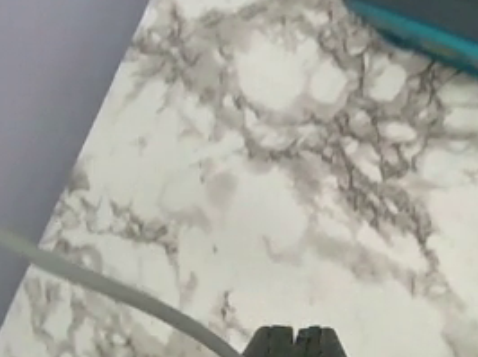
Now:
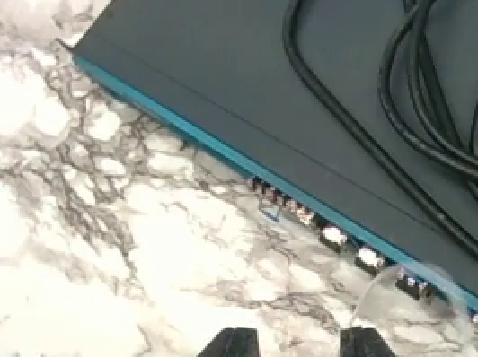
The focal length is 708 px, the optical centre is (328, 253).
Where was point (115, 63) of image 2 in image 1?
out of view
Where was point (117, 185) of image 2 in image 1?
[407, 154]
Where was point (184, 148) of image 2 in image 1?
out of view
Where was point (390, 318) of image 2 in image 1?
out of view
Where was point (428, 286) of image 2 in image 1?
out of view
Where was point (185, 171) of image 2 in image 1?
out of view
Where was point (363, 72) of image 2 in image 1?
out of view
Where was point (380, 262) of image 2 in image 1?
out of view
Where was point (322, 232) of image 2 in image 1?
out of view
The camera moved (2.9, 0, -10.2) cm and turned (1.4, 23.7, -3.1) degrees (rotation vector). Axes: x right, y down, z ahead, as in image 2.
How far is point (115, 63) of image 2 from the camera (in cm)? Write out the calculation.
In image 1: out of view, so can't triangulate
Depth by eye ≈ 40.5 cm
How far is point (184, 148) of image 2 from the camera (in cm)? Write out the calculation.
In image 1: out of view, so can't triangulate
Depth by eye ≈ 42.5 cm
